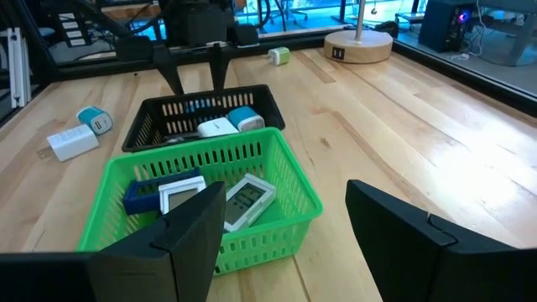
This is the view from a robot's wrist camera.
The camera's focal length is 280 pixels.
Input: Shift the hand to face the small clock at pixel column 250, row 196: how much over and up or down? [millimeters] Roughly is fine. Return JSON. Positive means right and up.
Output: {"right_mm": -26, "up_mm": -71}
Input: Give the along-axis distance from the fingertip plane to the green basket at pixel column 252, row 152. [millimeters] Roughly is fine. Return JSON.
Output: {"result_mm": 152}
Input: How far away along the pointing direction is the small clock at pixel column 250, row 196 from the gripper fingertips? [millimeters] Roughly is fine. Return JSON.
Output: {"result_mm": 120}
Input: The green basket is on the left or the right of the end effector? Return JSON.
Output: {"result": "left"}
